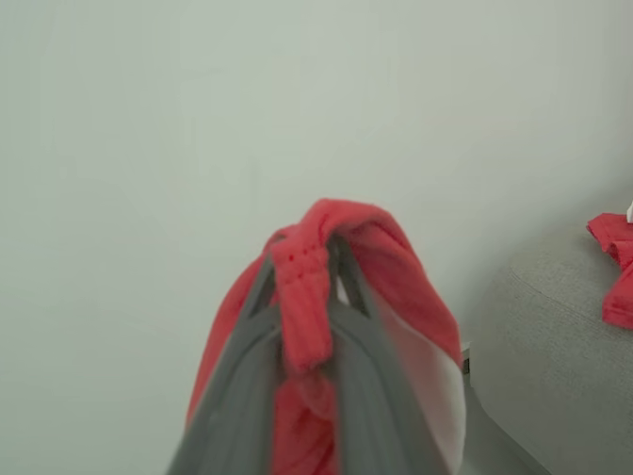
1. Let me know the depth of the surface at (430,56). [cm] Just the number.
57.5
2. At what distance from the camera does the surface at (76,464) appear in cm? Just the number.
52.9
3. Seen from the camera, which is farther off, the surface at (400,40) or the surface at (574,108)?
surface at (574,108)
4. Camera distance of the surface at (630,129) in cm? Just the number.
83.3
